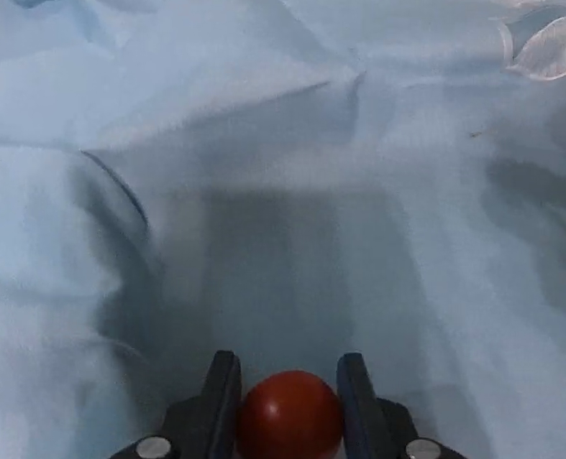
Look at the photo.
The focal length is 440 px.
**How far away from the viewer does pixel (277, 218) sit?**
Around 0.159 m.

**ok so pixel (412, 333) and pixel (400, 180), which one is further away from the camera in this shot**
Pixel (400, 180).

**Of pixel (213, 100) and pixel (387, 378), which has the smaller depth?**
Pixel (387, 378).

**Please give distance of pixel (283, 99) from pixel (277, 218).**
Around 0.043 m.

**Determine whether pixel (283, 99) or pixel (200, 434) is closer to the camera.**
Pixel (200, 434).

